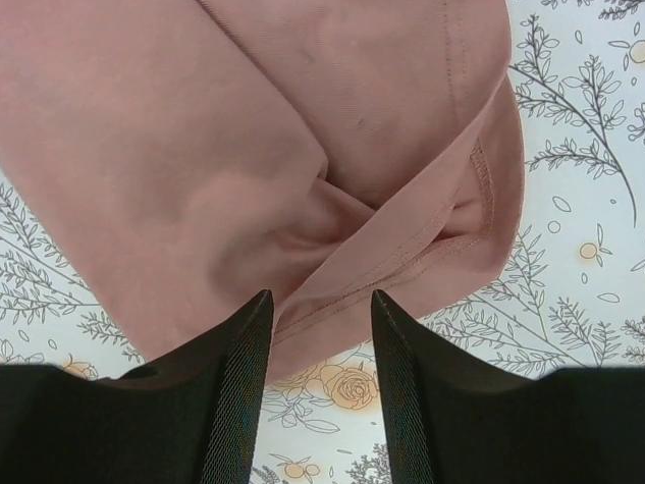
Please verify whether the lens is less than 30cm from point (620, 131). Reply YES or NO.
YES
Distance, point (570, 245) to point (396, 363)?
14.8cm
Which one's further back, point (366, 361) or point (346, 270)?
Point (366, 361), I'd say.
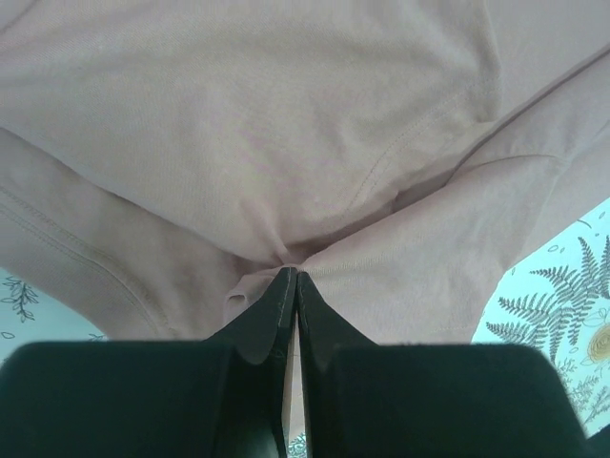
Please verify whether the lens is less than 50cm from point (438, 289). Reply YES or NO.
YES
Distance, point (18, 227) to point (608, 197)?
33.7cm
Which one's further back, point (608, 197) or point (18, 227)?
Point (608, 197), I'd say.
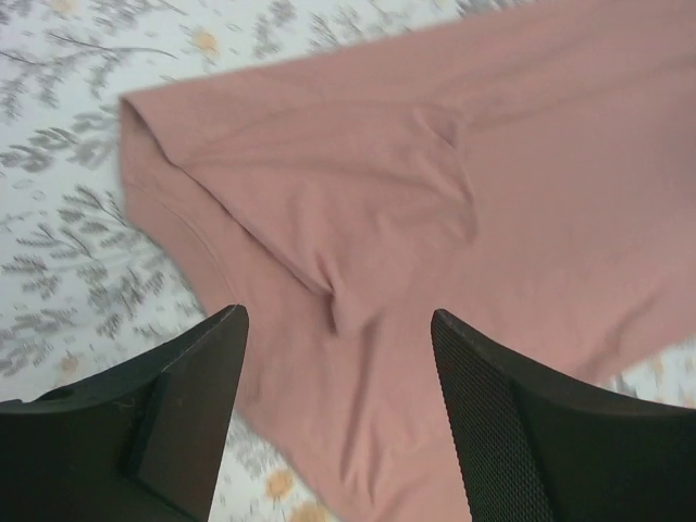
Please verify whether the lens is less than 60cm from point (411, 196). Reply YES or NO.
YES
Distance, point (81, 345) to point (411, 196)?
26.7cm
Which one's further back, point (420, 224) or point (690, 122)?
Point (690, 122), I'd say.
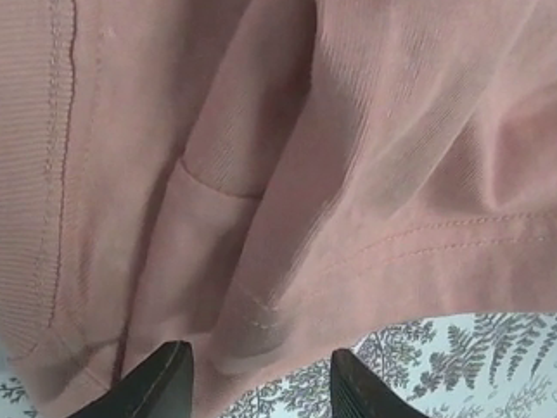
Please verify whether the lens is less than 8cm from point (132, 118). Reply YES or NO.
NO
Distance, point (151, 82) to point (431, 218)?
7.5cm
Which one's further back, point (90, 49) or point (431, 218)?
Point (431, 218), I'd say.
